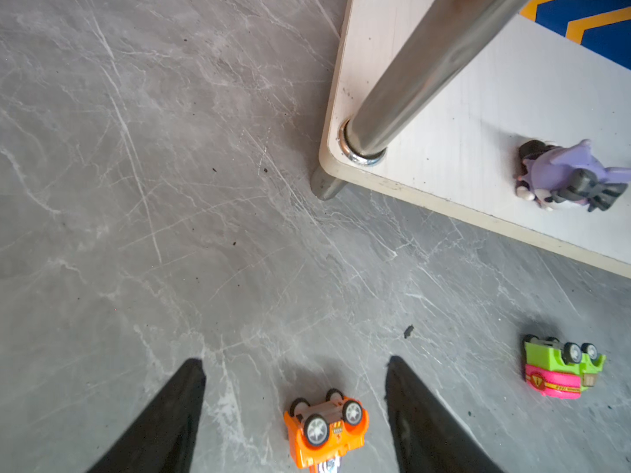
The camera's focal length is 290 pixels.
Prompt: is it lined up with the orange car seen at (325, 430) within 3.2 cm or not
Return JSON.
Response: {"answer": false}

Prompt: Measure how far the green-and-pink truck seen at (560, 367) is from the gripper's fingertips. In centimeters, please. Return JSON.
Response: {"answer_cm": 23}

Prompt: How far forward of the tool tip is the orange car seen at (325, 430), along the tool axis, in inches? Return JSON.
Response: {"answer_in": 1}

